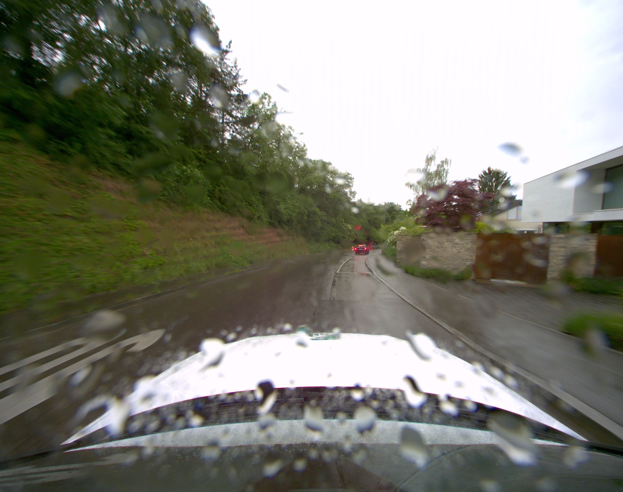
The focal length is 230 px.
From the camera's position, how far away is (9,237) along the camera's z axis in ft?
17.6

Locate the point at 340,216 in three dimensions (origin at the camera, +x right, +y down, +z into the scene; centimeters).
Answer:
(570, -626, 5311)

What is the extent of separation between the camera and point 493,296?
22.5ft

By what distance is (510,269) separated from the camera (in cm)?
974

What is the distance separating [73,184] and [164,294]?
16.0ft

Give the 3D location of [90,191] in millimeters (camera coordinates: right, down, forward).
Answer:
(-7873, -1837, 8150)

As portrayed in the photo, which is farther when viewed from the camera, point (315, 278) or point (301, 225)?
point (301, 225)

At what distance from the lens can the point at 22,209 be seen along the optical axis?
5.81 m

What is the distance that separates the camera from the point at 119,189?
954 centimetres

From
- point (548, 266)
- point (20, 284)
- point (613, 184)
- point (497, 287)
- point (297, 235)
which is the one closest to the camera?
point (20, 284)

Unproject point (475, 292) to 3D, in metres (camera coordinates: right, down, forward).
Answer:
(4.94, 1.45, 7.19)

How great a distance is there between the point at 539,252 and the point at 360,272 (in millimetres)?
7634

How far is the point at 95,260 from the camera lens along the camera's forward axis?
710cm

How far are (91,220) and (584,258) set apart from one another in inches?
700

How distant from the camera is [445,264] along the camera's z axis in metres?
10.7

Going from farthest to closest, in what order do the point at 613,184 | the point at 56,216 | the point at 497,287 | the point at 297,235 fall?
the point at 297,235
the point at 613,184
the point at 497,287
the point at 56,216

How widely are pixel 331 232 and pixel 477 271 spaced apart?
36680 mm

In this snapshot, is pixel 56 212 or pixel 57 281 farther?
pixel 56 212

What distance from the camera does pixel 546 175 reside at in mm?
17775

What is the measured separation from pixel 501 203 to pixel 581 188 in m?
28.4

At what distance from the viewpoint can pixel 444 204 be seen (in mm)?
11486

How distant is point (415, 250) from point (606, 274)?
7650 millimetres

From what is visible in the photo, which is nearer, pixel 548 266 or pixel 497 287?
pixel 497 287
